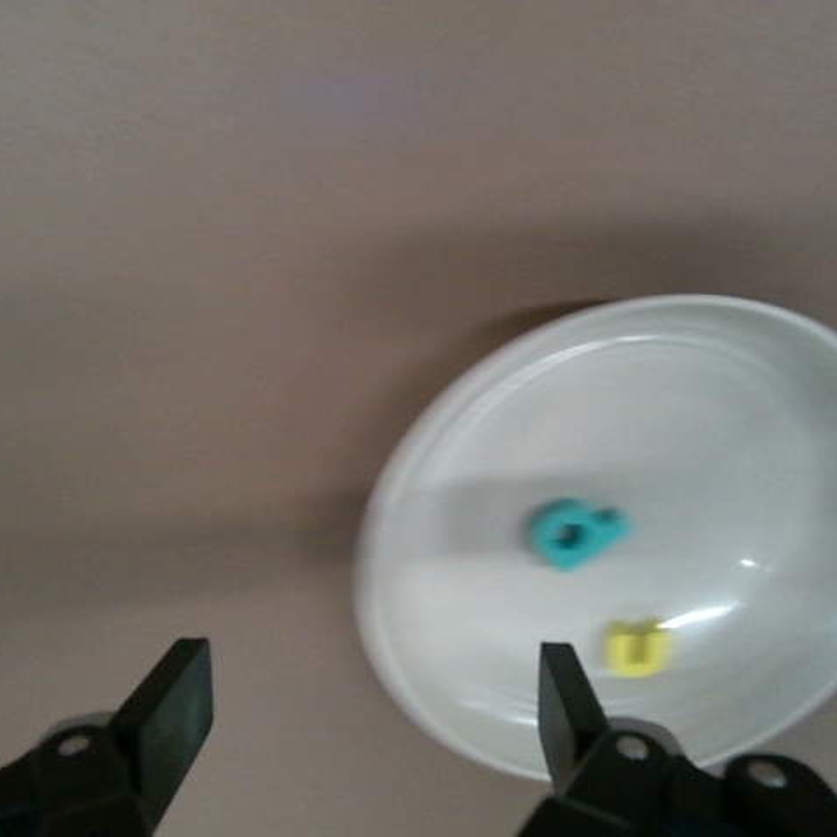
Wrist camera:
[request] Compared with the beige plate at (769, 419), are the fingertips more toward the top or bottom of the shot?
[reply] Bottom
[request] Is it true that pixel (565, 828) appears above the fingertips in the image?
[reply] No
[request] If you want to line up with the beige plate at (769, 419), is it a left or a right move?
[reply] Right
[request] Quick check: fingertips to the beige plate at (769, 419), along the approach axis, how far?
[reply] 77 millimeters
